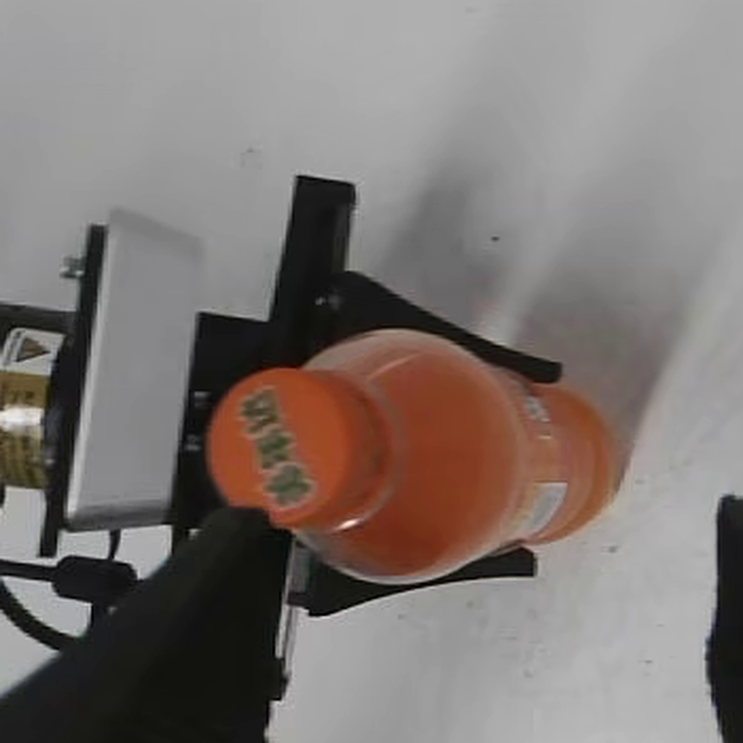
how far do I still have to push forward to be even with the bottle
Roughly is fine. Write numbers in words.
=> Eighty millimetres
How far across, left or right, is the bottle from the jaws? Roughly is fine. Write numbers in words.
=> Left sixteen millimetres
